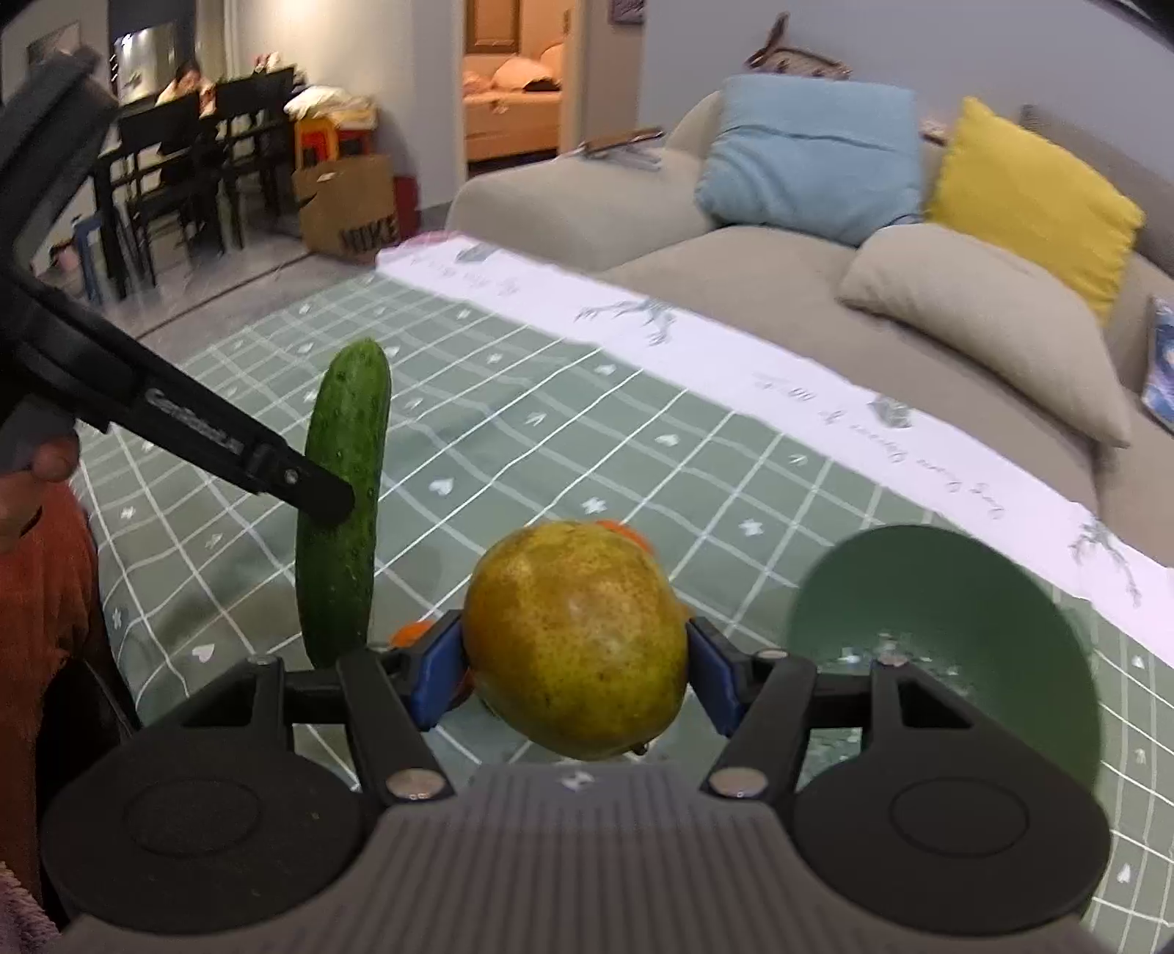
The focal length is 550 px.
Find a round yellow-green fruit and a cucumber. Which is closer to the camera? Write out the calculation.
Round yellow-green fruit: at (577, 643), depth ≈ 10.8 cm
Cucumber: at (348, 422), depth ≈ 20.3 cm
Depths: 10.8 < 20.3
Closer: round yellow-green fruit
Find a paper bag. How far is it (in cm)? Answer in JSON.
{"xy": [344, 197], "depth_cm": 160.1}
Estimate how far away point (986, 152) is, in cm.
66.8
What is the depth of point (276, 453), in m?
0.135
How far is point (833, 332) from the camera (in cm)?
58.4
